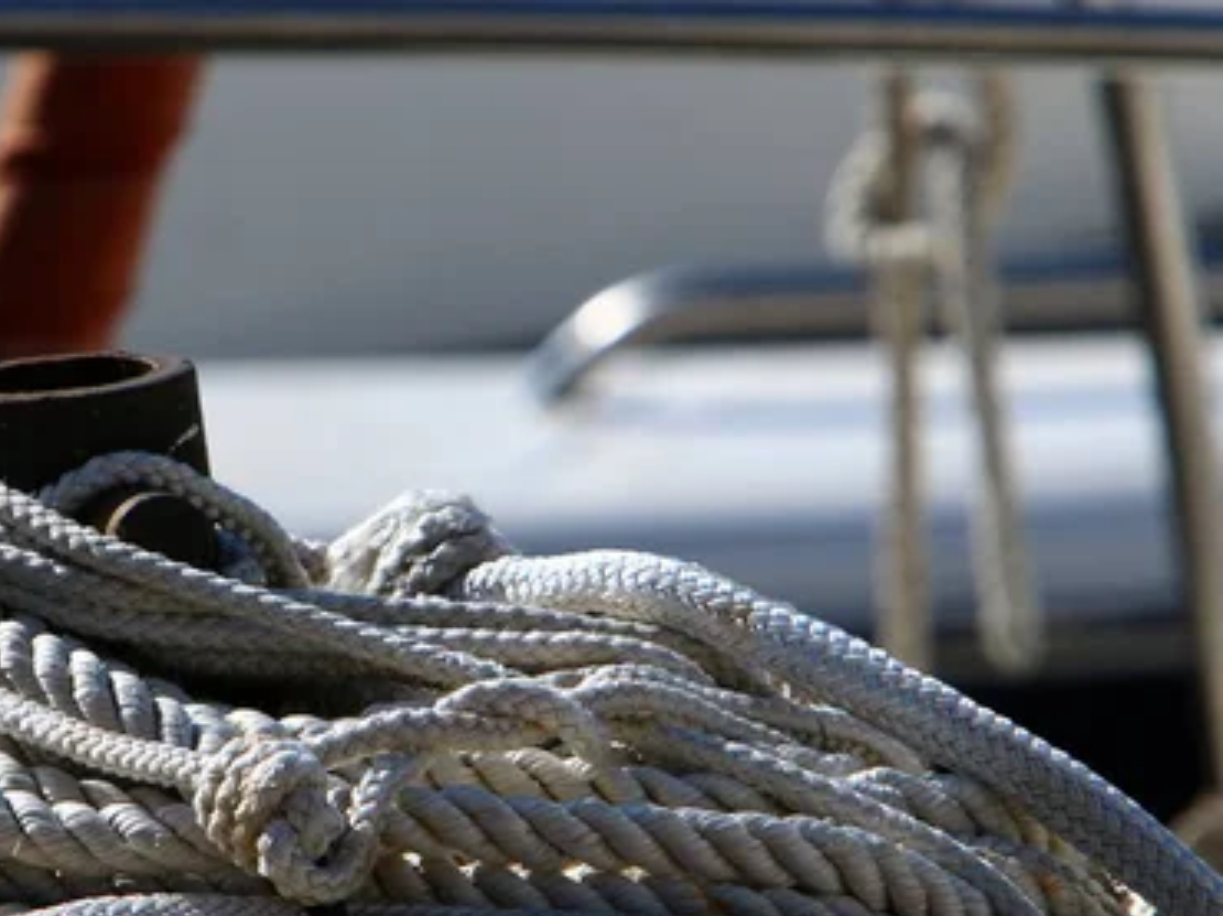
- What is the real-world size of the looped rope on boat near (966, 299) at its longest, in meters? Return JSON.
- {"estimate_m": 0.40}
